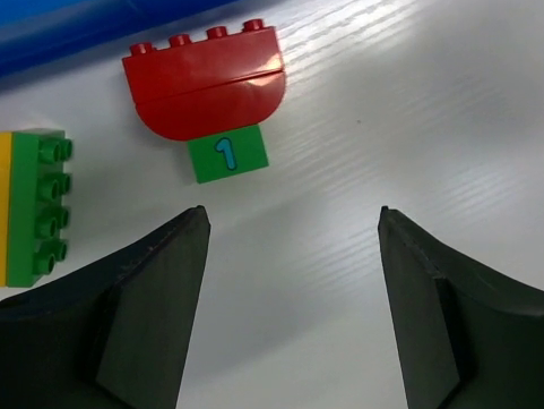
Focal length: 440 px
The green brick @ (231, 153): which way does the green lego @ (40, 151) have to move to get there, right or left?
right
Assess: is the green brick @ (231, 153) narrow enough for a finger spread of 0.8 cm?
No.
